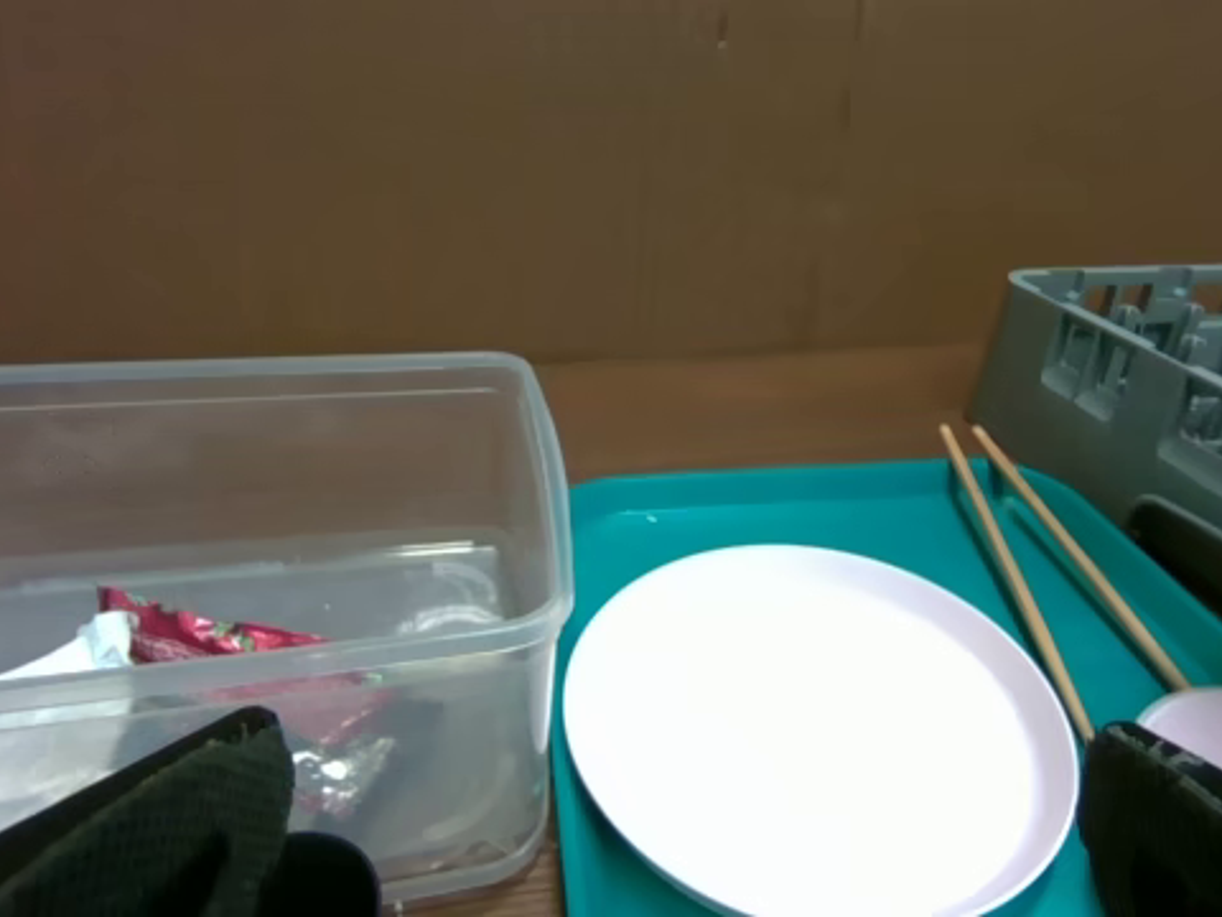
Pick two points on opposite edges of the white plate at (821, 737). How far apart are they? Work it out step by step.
Physical span ≈ 18.5 cm
Opposite edges: (566, 731), (1067, 731)
Span in the image = 1067 − 566 = 501 px
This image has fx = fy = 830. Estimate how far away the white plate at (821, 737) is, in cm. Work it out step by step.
Distance from the camera = focal length × physical span ÷ span in the image = 830 × 18.5 ÷ 501 = 30.6 cm
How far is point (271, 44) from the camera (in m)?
0.477
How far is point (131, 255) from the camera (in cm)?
51.4
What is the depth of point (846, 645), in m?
0.355
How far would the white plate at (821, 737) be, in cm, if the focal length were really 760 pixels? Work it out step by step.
Distance from the camera = focal length × physical span ÷ span in the image = 760 × 18.5 ÷ 501 = 28.1 cm
